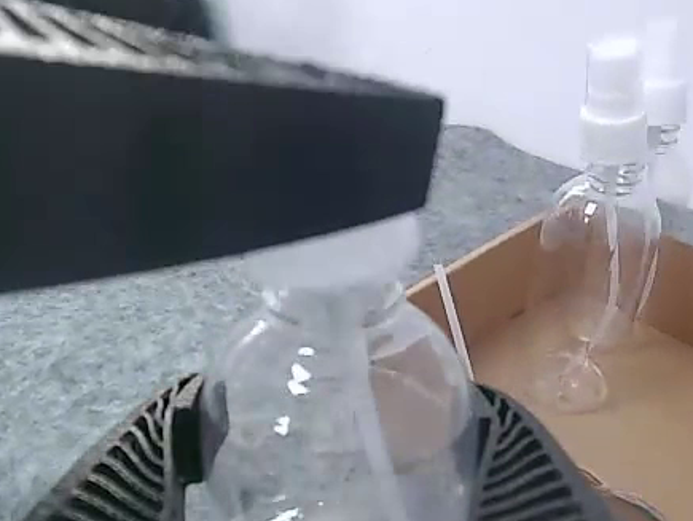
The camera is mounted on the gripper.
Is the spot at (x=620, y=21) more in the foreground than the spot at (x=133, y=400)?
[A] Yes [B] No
B
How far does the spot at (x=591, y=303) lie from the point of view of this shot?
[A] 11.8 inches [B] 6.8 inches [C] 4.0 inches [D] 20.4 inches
A
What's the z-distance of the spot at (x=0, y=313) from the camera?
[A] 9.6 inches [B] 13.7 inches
B
